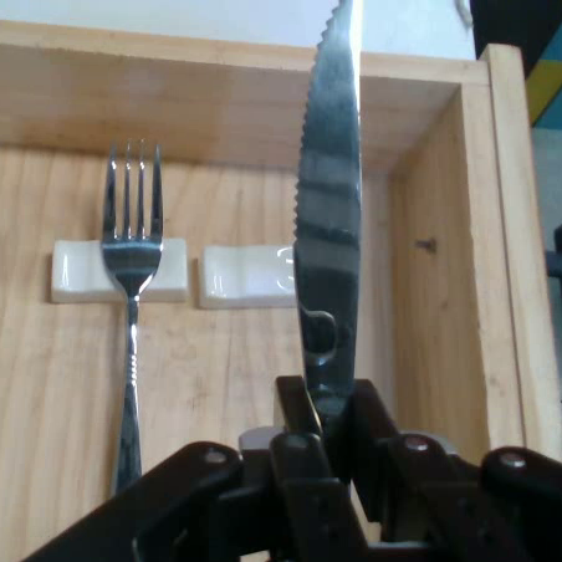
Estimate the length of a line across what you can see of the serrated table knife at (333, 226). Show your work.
Actual size: about 1.3 cm
Edges: (297, 226), (360, 227)
Apparent size = sqrt((360 - 297)^2 + (227 - 226)^2) = 63 px
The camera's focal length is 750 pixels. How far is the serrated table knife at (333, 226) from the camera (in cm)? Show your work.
Depth = focal length * actual size / apparent size = 750 * 1.3 / 63 = 15.5 cm
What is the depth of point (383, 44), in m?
0.512
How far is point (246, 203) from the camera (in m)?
0.455
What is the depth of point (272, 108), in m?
0.415
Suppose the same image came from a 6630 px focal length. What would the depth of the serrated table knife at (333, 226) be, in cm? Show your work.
Depth = focal length * actual size / apparent size = 6630 * 1.3 / 63 = 136.8 cm
